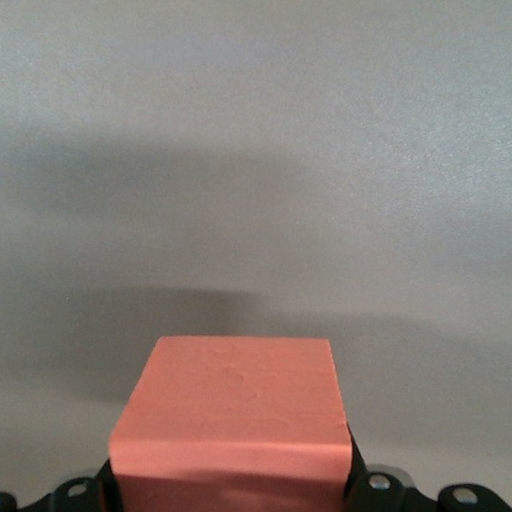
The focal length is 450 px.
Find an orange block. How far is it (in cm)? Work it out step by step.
Position in the image: (229, 443)
Endpoints: (110, 443), (350, 443)
Span in pixels = 350 - 110 = 240 px
Physical span ~ 6.1 cm
Distance from the camera = focal length * physical span / span in pixels = 450 * 6.1 / 240 = 11.4 cm
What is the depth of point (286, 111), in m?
0.217
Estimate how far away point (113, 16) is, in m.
0.210
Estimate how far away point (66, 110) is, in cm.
22.1
